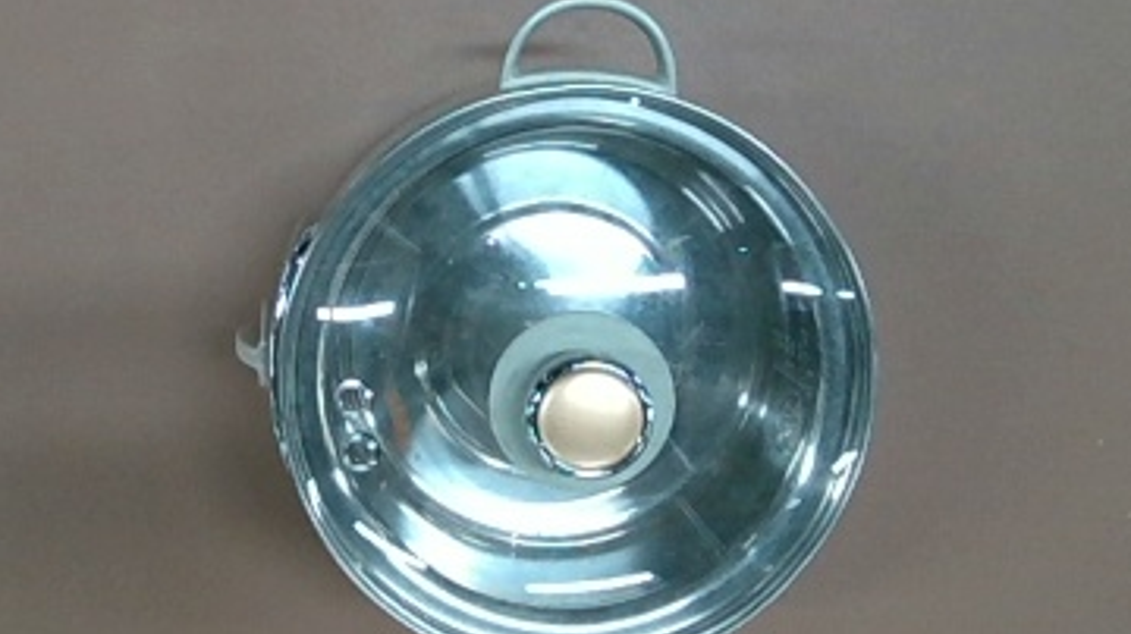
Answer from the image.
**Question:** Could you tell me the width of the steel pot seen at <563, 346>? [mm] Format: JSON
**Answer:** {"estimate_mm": 245}

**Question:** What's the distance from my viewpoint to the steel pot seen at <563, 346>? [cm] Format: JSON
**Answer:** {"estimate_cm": 45}

